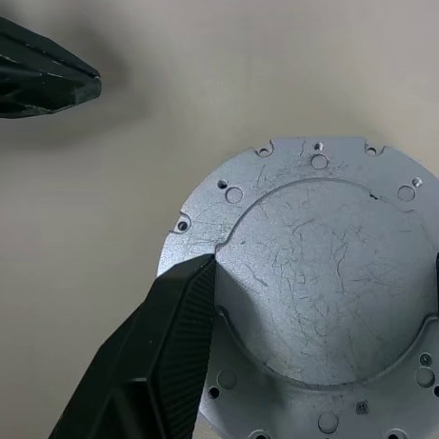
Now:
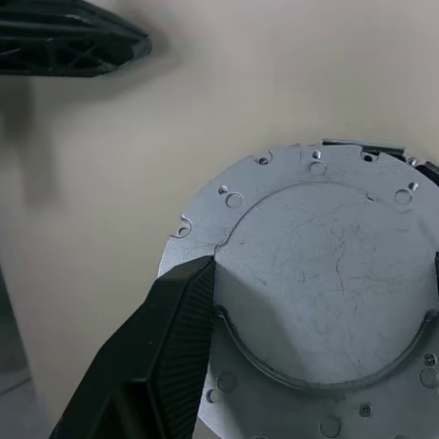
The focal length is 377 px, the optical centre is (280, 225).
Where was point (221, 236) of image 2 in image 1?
moved
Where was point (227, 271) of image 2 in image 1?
moved
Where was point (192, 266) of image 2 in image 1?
on the gripper
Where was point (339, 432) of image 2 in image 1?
moved
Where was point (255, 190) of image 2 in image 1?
moved
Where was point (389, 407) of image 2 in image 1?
moved
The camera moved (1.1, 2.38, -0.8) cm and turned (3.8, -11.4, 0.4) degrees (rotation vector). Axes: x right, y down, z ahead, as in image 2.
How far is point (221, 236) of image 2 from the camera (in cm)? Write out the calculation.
In image 1: it moved, so can't triangulate
Depth ≈ 9.9 cm
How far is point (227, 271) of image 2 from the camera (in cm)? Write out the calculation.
In image 1: it moved, so can't triangulate
Depth ≈ 9.6 cm
